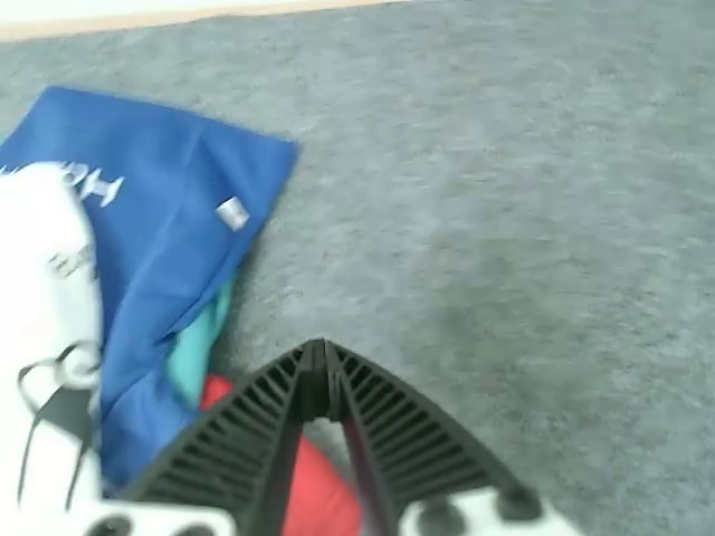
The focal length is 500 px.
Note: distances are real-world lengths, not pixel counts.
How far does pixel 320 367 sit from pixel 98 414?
15.2 cm

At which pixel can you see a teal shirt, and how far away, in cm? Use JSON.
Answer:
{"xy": [198, 345], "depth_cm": 25.8}

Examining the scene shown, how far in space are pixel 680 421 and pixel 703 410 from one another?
0.014 meters

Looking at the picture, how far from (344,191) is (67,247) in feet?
0.540

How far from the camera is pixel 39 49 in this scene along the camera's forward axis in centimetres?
39.7

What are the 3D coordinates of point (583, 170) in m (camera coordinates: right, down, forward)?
(0.150, -0.065, 0.332)

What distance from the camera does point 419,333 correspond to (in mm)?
293

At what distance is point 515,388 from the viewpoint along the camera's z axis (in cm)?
27.9

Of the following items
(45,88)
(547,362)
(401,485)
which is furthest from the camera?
(45,88)

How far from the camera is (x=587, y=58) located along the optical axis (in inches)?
14.51

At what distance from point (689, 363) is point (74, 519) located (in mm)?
308

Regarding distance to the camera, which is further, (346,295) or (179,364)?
(346,295)

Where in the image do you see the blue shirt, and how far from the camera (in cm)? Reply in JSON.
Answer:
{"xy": [145, 212], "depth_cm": 30.1}

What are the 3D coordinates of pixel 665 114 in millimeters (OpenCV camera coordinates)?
(212, -106, 346)

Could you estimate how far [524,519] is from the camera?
7.2 centimetres

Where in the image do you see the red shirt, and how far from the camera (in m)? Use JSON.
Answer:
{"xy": [318, 496], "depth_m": 0.237}

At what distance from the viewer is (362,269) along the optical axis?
31.1 centimetres

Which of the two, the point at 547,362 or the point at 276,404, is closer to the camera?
the point at 276,404

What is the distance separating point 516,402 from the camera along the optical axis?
0.276 m

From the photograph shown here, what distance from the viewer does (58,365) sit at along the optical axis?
22.6 centimetres
